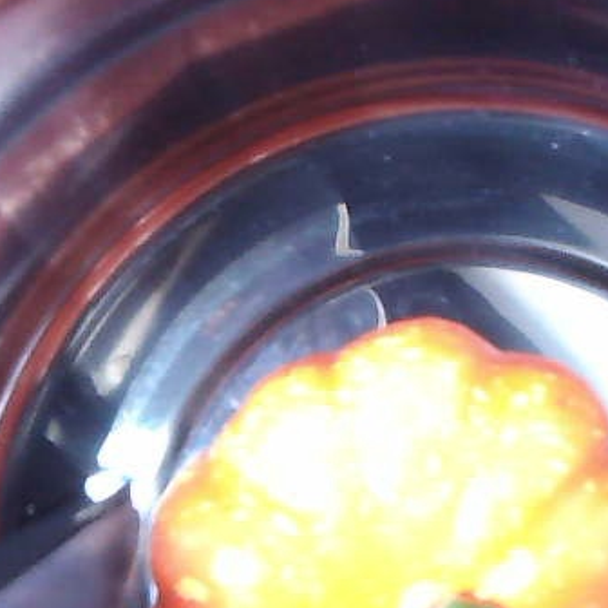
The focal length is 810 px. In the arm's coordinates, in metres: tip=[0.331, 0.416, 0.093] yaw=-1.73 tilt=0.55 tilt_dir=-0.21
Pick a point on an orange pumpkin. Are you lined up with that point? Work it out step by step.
Orange pumpkin: at (375, 493)
Where the gripper would land: (426, 502)
Gap right in the picture ≈ -0.007 m
Gap up in the picture ≈ 0.002 m
Picture right, in the arm's axes = (cos(yaw), sin(yaw)) = (cos(-1.73), sin(-1.73)) = (-0.159, -0.987)
Picture up, in the arm's axes = (-sin(yaw), cos(yaw)) = (0.987, -0.159)
Move = gap right * picture right + gap up * picture up = -0.007 * (-0.159, -0.987) + 0.002 * (0.987, -0.159) = (0.003, 0.007) m
Target = tip + move = (0.331, 0.416) + (0.003, 0.007) = (0.334, 0.423) m
Length of the move = sqrt(0.003^2 + 0.007^2) = 0.008 m
Lined up (within 0.02 m)? 0.008 < 0.02, so yes
